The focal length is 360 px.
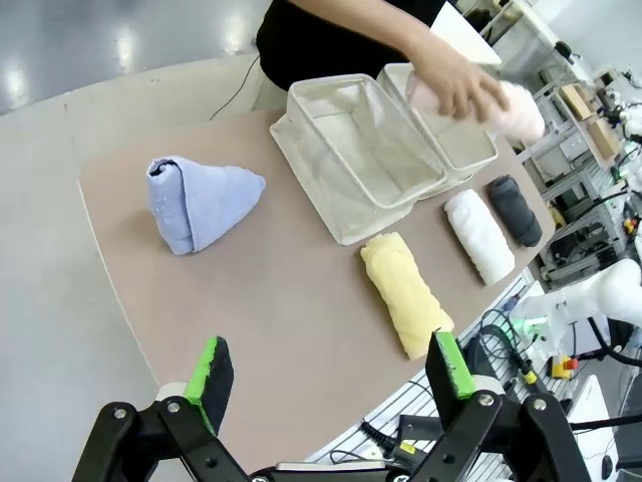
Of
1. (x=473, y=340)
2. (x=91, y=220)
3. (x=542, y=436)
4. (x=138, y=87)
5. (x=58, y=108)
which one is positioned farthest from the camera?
(x=138, y=87)

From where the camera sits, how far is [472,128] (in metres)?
0.803

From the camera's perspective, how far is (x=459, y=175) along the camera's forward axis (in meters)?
0.710

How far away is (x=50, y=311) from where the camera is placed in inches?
42.44

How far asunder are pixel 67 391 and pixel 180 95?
1451 mm

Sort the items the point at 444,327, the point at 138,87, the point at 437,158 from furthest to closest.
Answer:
1. the point at 138,87
2. the point at 437,158
3. the point at 444,327

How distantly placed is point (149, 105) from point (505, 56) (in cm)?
365.7

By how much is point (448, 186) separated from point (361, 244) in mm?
277

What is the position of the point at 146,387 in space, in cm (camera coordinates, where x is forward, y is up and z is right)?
(114.2, -51.1, -62.3)

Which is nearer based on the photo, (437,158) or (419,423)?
(437,158)

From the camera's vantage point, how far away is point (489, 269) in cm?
73.7

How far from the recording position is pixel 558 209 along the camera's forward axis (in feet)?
7.467

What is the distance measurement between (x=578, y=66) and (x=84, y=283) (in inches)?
166.17

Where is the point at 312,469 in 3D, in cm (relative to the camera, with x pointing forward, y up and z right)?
(8.1, -5.8, -0.2)

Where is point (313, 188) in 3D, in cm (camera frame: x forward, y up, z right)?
(64.9, 10.2, -1.1)

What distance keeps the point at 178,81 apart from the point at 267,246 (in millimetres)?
1532

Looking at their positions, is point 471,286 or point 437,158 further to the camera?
point 471,286

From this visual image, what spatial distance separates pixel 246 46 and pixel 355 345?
2.028m

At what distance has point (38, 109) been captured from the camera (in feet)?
4.273

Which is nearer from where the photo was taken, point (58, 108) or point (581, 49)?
point (58, 108)

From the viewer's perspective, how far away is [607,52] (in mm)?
2573

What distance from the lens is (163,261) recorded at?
0.520 metres

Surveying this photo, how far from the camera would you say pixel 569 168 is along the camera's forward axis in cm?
312.5
